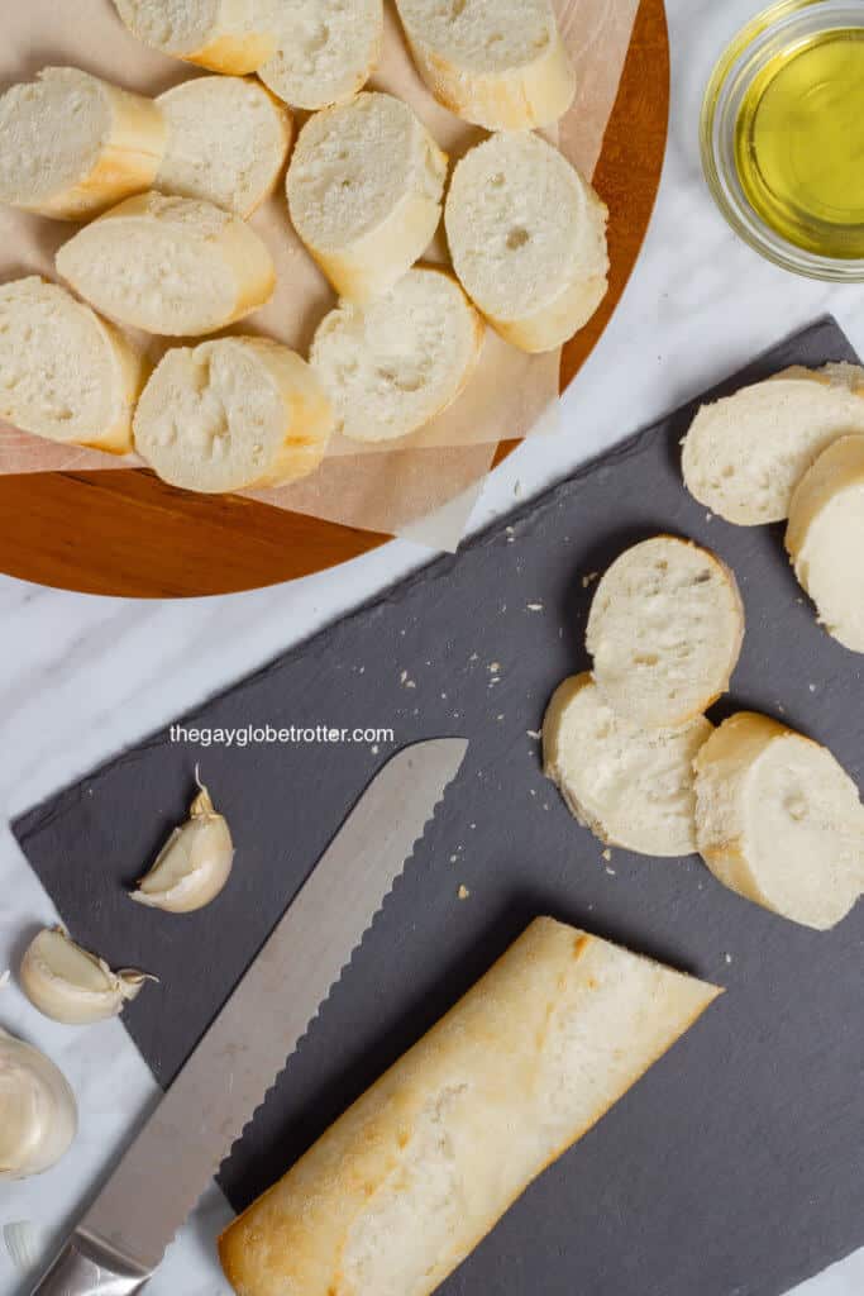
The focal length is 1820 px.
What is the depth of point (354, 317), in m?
0.559
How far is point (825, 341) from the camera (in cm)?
58.6
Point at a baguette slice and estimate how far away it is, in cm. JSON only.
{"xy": [528, 238], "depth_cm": 55.1}
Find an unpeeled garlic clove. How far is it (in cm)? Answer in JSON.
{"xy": [191, 862], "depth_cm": 60.0}
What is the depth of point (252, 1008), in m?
0.599
